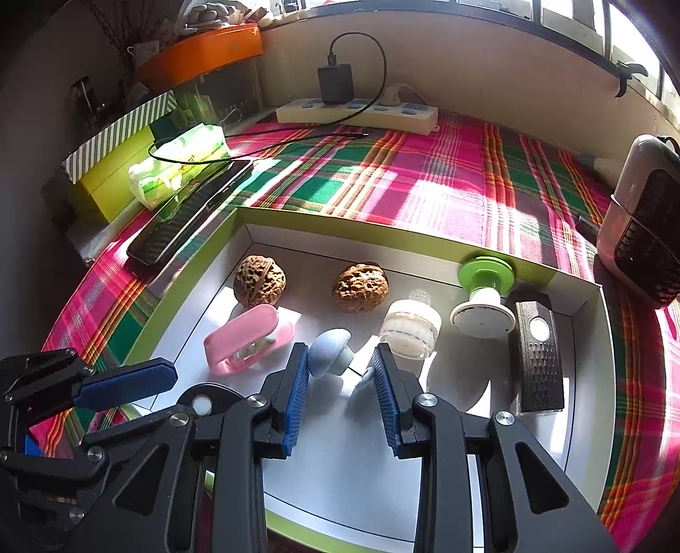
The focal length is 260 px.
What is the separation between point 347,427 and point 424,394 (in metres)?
0.049

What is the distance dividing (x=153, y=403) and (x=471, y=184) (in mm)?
310

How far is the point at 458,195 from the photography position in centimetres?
20.3

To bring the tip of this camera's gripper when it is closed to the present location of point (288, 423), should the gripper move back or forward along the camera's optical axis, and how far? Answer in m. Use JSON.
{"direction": "back", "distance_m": 0.057}

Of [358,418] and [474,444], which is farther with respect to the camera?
[358,418]

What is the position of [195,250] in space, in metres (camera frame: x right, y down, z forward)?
(-0.123, -0.030, 0.200)

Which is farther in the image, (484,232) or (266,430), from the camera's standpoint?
(484,232)

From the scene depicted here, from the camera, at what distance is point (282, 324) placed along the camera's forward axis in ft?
0.459

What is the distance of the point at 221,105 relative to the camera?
0.374m

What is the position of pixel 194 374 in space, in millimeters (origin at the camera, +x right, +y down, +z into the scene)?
(-84, 53, 131)

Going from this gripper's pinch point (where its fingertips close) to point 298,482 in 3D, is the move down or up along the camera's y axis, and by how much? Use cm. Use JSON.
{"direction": "down", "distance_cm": 5.5}

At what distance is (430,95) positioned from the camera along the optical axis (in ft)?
1.131

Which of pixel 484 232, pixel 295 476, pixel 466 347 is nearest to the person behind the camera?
pixel 295 476

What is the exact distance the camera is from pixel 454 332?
13.1 cm

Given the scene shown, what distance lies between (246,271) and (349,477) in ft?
0.384

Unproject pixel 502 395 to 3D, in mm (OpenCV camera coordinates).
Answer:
(84, 56, 106)

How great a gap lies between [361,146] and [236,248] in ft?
0.642

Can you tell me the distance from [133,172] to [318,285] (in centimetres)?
29.2

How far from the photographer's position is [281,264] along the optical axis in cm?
17.4

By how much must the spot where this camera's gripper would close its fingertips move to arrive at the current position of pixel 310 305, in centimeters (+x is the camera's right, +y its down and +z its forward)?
(-1.7, -2.5, 2.2)

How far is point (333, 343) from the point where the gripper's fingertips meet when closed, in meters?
0.021

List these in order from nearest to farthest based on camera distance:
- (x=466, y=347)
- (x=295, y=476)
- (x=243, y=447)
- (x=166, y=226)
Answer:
(x=243, y=447) < (x=295, y=476) < (x=466, y=347) < (x=166, y=226)

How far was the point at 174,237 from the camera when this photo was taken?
0.200m

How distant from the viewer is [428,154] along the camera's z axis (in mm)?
253

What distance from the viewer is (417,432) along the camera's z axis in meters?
0.067

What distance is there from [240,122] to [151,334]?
47.7 centimetres

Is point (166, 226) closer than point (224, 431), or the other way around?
point (224, 431)
